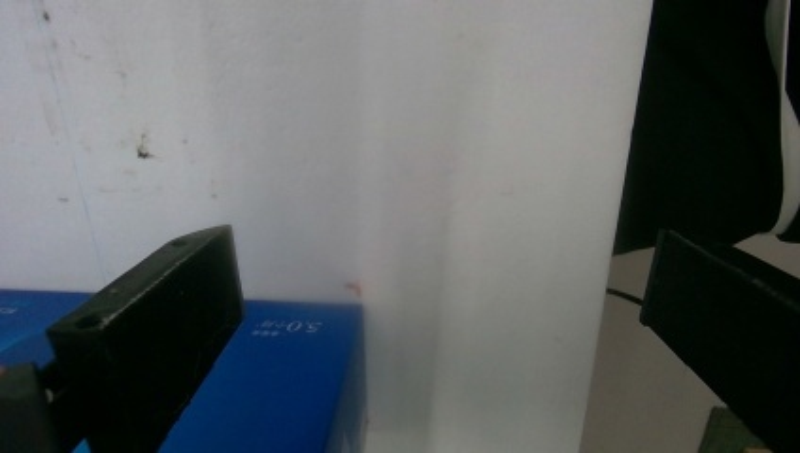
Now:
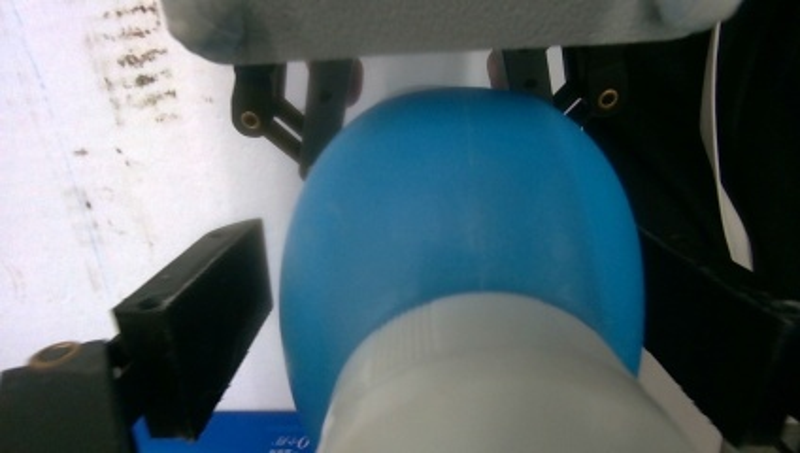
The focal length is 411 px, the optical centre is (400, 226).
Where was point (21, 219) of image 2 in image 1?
out of view
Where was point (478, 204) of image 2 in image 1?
moved
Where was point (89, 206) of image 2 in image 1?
[47, 18]
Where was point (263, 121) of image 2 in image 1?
moved
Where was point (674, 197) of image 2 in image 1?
[726, 99]
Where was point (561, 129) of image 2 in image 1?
moved
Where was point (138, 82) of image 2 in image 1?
out of view
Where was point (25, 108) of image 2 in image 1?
out of view
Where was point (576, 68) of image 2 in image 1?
moved
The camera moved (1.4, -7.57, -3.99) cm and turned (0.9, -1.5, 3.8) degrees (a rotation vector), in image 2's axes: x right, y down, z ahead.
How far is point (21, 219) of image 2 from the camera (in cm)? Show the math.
Same point in image 1: out of view, so can't triangulate
Depth ≈ 25.2 cm
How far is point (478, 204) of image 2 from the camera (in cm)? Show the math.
Same point in image 1: it moved, so can't triangulate
Depth ≈ 8.1 cm
